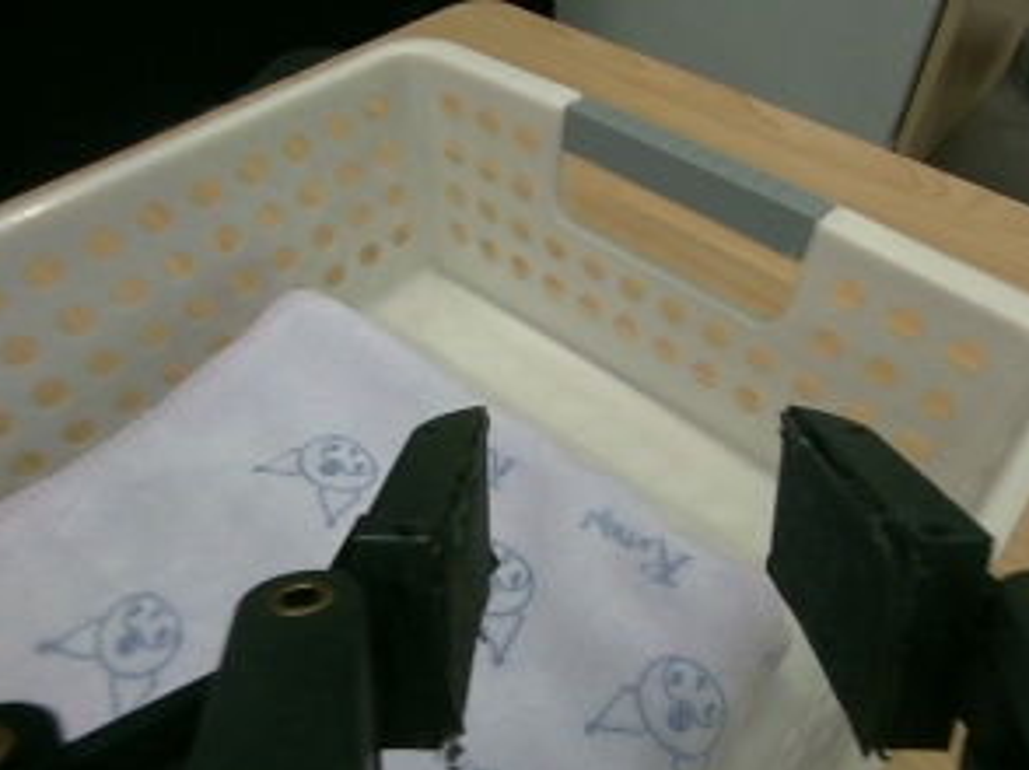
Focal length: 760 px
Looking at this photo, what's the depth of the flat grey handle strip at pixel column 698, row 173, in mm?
193
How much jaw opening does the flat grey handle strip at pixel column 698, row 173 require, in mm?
15
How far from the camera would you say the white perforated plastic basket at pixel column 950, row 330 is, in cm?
16.9
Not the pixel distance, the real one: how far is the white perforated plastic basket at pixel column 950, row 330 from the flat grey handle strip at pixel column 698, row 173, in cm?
7.1
